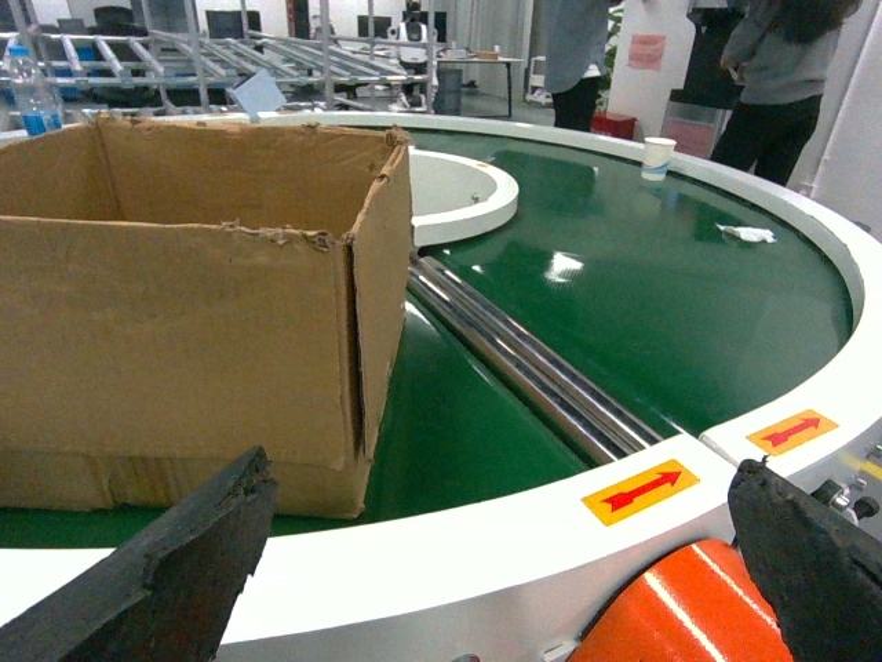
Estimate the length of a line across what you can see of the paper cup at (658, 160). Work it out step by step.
Actual size: about 8.6 cm
Edge pixels: (657, 179), (660, 138)
Size in pixels = sqrt((660 - 657)^2 + (179 - 138)^2) = 41 px
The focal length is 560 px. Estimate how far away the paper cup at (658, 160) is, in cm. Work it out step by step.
Distance = focal length * actual size / size in pixels = 560 * 8.6 / 41 = 117.5 cm
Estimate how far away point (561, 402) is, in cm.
49.9
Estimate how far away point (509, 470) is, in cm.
42.9
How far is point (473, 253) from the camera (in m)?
0.837
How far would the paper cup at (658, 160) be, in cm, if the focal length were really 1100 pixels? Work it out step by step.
Distance = focal length * actual size / size in pixels = 1100 * 8.6 / 41 = 230.7 cm
